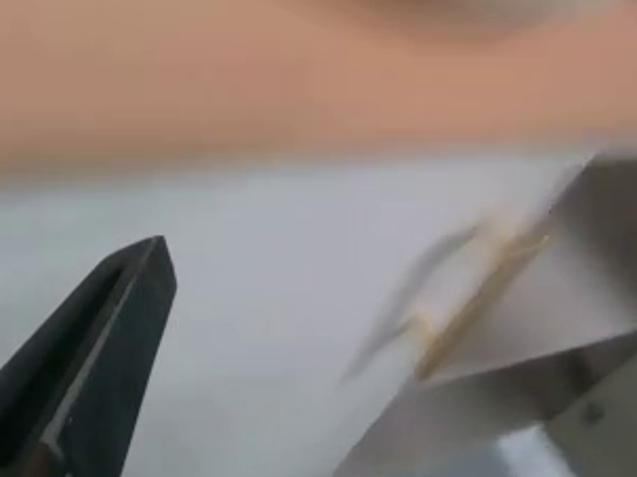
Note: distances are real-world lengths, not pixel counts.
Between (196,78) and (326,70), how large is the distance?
3.4 cm

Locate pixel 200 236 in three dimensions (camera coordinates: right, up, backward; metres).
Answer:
(-0.037, 0.000, -0.227)

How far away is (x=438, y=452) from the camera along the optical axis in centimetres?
82.7

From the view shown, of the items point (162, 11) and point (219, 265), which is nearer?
point (162, 11)

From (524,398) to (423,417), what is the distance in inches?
6.23

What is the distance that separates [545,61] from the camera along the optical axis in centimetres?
21.5

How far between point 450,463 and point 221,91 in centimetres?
90.8

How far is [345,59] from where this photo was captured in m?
0.18

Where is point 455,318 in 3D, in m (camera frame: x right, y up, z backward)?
(0.077, -0.045, -0.377)

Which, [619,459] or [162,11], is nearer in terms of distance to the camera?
[162,11]

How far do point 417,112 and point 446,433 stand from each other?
2.394ft

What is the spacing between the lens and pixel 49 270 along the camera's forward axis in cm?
21.2

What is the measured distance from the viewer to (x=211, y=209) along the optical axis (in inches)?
8.52

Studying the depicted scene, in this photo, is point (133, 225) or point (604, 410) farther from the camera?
point (604, 410)

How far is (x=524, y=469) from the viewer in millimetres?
993

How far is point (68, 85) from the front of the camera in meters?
0.15

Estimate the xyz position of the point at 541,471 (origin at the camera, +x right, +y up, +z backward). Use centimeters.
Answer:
(34.0, -35.5, -99.9)

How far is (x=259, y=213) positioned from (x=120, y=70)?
0.270 ft

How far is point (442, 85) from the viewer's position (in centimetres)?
19.1

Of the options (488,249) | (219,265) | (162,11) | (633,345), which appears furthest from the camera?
(633,345)

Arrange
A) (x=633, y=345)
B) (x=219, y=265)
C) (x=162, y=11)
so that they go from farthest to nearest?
(x=633, y=345), (x=219, y=265), (x=162, y=11)

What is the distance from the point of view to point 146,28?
16.5cm

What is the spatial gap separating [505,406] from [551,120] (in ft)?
2.45
